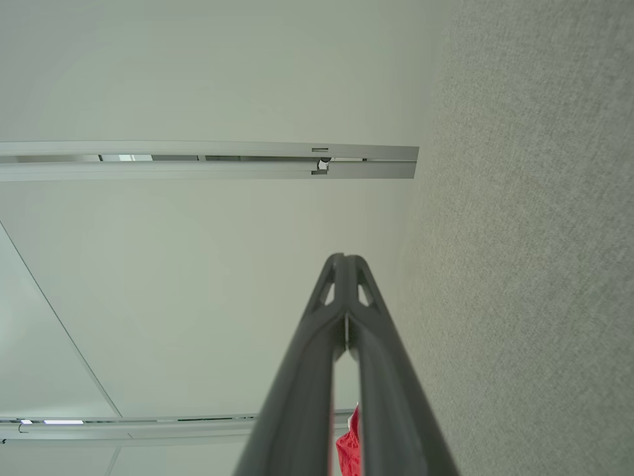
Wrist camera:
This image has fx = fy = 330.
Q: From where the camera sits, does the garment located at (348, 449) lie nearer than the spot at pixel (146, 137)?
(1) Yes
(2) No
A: (1) Yes
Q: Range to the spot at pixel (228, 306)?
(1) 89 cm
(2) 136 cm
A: (1) 89 cm
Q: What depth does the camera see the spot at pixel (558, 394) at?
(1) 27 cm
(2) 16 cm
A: (2) 16 cm
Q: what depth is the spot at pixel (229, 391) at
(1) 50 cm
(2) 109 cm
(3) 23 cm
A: (2) 109 cm
